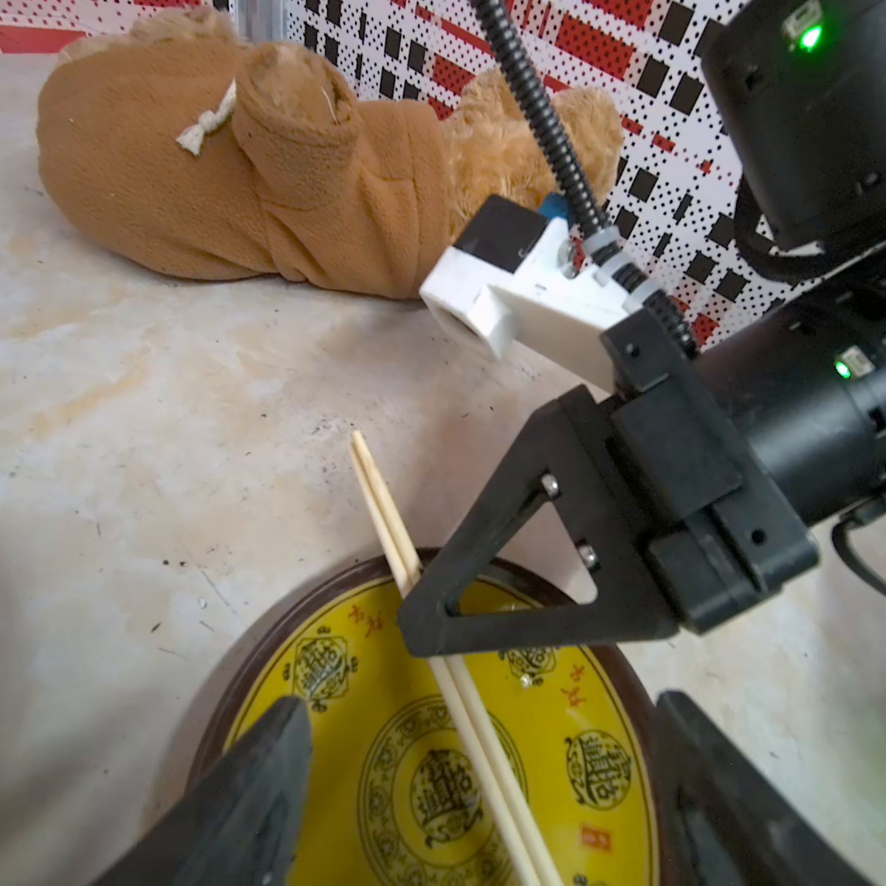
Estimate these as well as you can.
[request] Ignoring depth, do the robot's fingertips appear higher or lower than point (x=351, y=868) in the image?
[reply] higher
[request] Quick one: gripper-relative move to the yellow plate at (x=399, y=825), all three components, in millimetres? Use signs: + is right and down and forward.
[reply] [-24, 76, 22]
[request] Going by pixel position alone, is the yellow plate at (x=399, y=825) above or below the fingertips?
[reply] below
